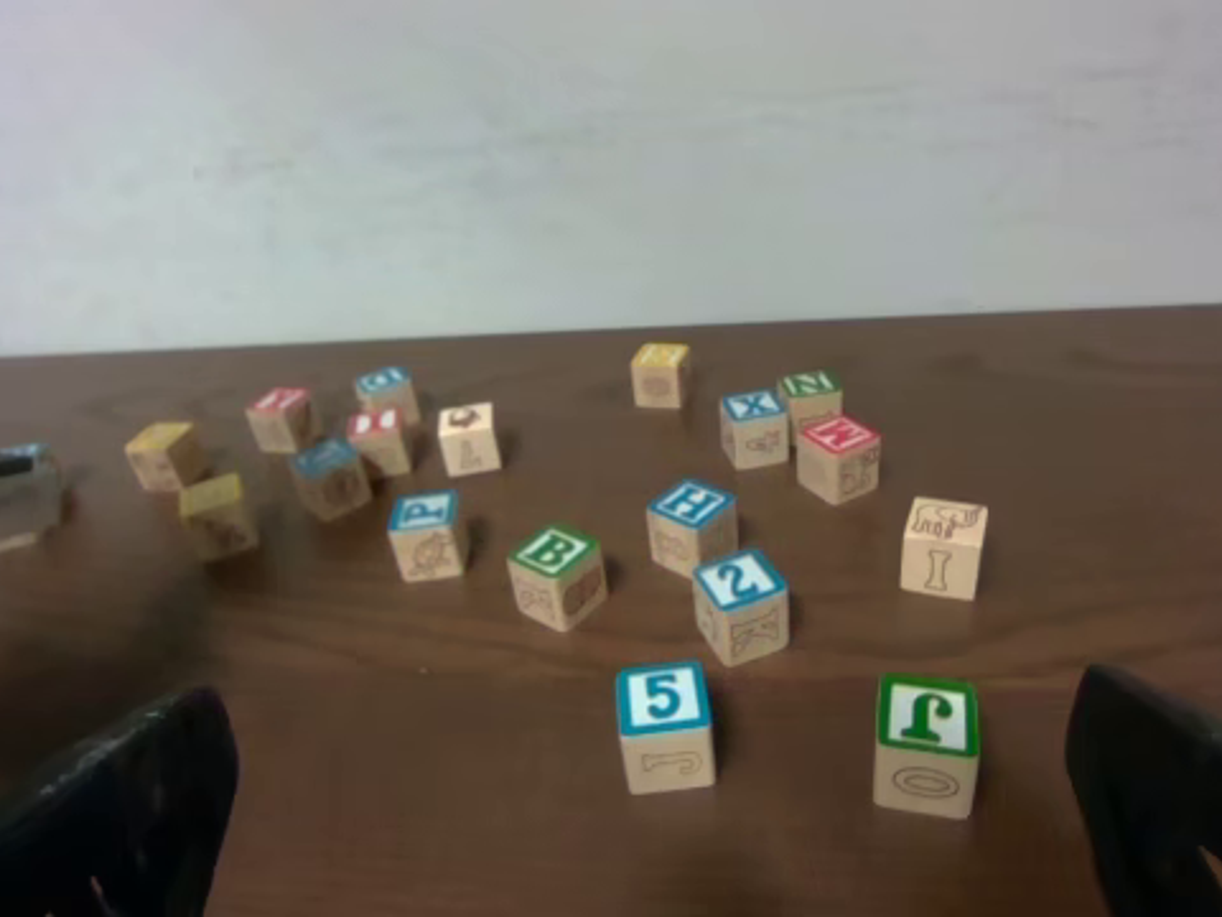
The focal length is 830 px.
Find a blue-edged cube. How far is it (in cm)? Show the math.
Pixel: (696, 510)
Endpoints: (652, 549), (735, 498)
Apparent span = sqrt((735 - 652)^2 + (549 - 498)^2) = 97 px
Physical span ≈ 4.4 cm
Depth = focal length * physical span / apparent span = 830 * 4.4 / 97 = 37.6 cm
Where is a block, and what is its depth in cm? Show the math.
Pixel: (927, 742)
Endpoints: (920, 810), (933, 678)
Apparent span = sqrt((933 - 920)^2 + (810 - 678)^2) = 133 px
Physical span ≈ 4.1 cm
Depth = focal length * physical span / apparent span = 830 * 4.1 / 133 = 25.6 cm
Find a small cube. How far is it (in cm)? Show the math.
Pixel: (943, 533)
Endpoints: (936, 593), (949, 502)
Apparent span = sqrt((949 - 936)^2 + (593 - 502)^2) = 92 px
Physical span ≈ 3.8 cm
Depth = focal length * physical span / apparent span = 830 * 3.8 / 92 = 34.3 cm
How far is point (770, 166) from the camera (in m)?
0.554
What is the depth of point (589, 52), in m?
0.533
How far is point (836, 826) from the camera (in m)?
0.262
